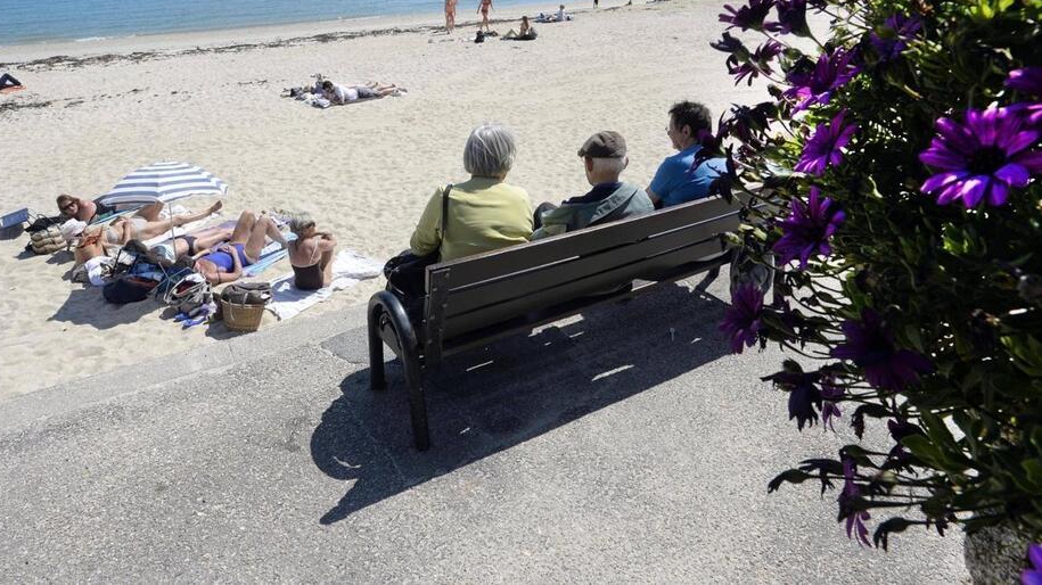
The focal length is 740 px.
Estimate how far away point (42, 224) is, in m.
7.05
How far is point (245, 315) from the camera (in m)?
5.15
